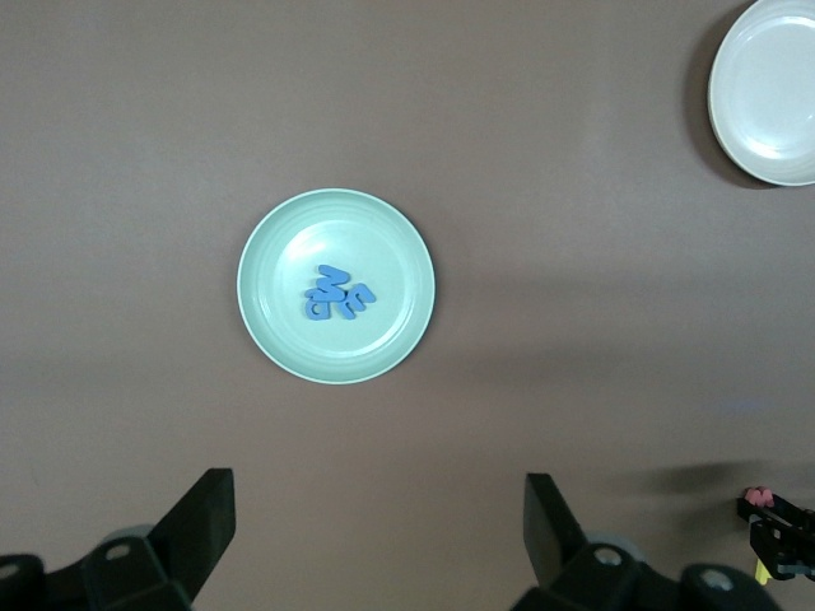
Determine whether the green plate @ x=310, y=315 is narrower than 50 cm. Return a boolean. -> True
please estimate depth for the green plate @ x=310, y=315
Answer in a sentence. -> The green plate @ x=310, y=315 appears at a camera distance of 51.8 cm.
